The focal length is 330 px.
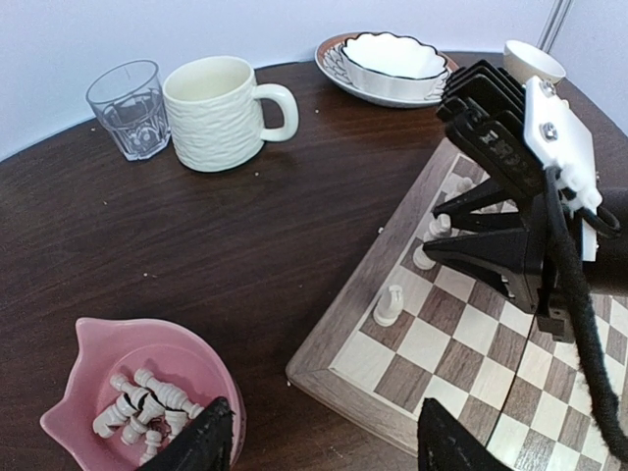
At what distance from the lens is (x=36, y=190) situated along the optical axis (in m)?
0.305

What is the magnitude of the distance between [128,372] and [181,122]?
21.6 cm

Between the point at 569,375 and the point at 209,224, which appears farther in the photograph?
the point at 209,224

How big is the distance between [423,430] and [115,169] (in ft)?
1.266

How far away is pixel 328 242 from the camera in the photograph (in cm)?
28.1

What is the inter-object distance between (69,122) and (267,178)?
14.01 inches

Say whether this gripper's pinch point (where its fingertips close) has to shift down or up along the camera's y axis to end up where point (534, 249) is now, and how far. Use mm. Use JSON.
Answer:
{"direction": "up", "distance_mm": 51}

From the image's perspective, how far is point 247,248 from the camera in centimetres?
27.5

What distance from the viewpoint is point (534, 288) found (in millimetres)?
137

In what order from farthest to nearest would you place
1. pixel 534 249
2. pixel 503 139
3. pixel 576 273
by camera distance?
pixel 534 249
pixel 503 139
pixel 576 273

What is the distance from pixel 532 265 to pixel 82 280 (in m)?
0.340

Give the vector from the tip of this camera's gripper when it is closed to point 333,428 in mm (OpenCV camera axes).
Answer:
(6, 73, 110)

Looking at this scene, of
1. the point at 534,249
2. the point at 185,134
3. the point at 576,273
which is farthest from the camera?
the point at 185,134

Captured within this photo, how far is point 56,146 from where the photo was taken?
0.348m

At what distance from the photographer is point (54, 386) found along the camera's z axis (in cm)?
19.7

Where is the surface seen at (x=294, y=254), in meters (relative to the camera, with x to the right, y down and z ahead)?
(-0.023, 0.008, 0.274)

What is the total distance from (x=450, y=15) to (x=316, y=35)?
26.7cm

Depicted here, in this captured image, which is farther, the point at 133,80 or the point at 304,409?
the point at 133,80

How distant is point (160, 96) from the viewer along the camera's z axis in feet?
0.969

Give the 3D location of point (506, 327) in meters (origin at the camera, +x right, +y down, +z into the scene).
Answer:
(0.139, 0.062, 0.219)

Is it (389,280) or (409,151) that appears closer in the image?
(389,280)

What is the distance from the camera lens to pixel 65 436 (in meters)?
0.141

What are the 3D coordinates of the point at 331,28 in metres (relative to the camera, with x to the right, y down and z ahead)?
(0.013, -0.337, 0.440)

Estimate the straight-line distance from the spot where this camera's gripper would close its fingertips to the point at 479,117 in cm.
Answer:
10.9

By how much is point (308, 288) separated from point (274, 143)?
0.174m

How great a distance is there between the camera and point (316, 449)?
0.195m

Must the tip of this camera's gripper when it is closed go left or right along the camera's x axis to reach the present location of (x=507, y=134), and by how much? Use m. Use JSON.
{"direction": "right", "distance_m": 0.060}
